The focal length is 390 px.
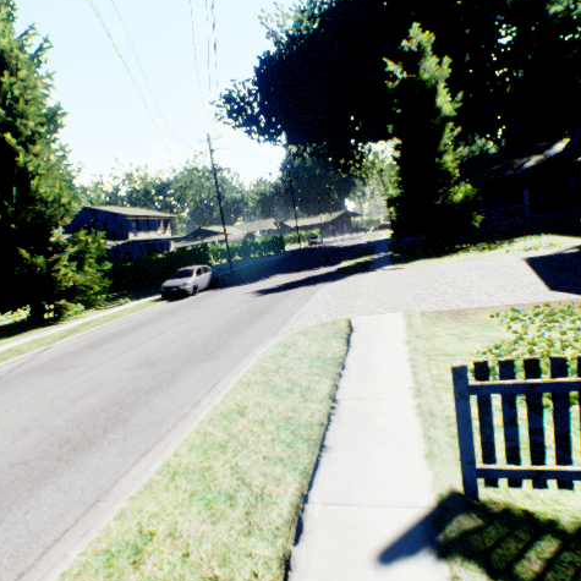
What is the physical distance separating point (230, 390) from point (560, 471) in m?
4.78

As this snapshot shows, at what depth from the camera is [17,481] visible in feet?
16.4

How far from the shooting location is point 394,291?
568 inches

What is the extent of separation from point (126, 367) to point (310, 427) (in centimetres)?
628

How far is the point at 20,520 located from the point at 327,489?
3.45 meters

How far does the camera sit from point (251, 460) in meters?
4.59

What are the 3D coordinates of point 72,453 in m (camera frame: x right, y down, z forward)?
(-3.22, 2.40, 5.58)

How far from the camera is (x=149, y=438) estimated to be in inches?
226

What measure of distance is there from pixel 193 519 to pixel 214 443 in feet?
4.61

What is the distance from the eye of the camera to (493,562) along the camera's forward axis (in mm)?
3027

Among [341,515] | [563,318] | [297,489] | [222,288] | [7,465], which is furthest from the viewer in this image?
[222,288]

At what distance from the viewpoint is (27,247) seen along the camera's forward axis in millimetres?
20077

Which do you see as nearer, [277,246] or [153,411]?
[153,411]

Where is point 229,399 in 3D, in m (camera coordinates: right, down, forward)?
(-1.04, 1.83, 6.49)

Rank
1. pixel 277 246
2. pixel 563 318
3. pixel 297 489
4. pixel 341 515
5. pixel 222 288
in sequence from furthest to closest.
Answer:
pixel 277 246
pixel 222 288
pixel 563 318
pixel 297 489
pixel 341 515

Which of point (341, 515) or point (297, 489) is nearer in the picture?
point (341, 515)

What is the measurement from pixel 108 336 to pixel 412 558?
44.3 feet

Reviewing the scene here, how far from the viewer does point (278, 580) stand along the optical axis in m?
2.93

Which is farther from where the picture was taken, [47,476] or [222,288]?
[222,288]

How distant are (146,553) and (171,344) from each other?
8.37 m

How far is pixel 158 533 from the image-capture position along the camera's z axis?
11.7 ft

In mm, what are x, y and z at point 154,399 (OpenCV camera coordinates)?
(-2587, 2070, 7267)

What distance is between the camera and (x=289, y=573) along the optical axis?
9.83 ft
